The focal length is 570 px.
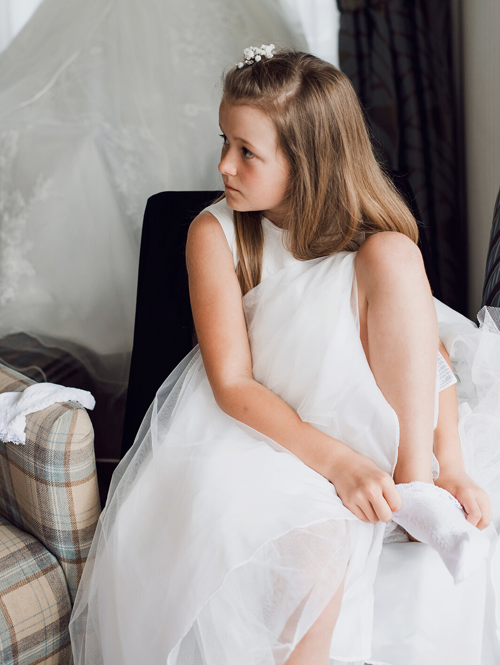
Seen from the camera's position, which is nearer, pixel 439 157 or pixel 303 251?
pixel 303 251

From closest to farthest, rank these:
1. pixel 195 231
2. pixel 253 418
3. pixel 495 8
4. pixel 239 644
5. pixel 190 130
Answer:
pixel 239 644, pixel 253 418, pixel 195 231, pixel 495 8, pixel 190 130

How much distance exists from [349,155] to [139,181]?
0.87 metres

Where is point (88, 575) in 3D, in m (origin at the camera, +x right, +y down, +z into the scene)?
(-0.25, 0.38, 0.88)

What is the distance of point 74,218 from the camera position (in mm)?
1676

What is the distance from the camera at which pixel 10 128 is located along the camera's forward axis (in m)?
1.65

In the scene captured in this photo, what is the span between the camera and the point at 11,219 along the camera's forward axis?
1680 millimetres

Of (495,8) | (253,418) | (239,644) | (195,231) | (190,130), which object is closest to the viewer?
(239,644)

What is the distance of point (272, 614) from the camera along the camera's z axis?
0.67m

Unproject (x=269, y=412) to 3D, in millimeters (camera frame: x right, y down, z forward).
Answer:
(29, 121, 863)

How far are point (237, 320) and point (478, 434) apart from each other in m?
0.43

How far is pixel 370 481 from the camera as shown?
29.1 inches

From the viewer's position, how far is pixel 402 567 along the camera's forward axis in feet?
2.45

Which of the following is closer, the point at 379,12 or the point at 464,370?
the point at 464,370

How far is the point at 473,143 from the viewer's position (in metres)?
1.51

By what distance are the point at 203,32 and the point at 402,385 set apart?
4.11ft

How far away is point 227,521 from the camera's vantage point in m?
0.70

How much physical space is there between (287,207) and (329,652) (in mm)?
697

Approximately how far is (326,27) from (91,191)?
80 centimetres

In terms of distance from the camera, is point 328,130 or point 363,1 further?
point 363,1

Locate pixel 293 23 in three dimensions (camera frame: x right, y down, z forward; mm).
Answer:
(121, -850, 1564)

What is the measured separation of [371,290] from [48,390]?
60cm

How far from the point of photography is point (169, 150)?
166 cm
